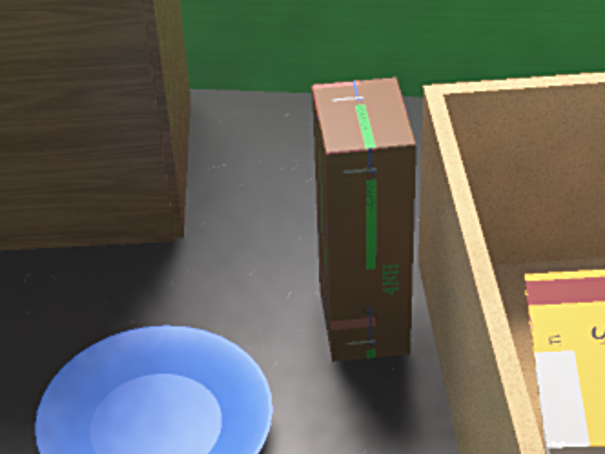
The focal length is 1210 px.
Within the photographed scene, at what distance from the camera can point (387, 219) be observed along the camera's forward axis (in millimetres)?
806

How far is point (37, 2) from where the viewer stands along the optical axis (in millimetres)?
844

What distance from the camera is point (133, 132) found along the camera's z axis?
36.30 inches

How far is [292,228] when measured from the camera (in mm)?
1004

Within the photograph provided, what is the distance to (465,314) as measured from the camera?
75.2 cm

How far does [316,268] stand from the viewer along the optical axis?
0.97 meters

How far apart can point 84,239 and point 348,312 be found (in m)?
0.25

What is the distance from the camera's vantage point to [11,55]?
0.87 meters

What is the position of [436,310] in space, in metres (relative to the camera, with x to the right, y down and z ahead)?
(0.096, 0.060, 0.883)

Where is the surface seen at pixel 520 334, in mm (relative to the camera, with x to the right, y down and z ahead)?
(159, 78, 903)

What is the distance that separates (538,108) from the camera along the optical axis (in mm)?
862

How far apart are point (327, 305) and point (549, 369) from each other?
0.631 feet
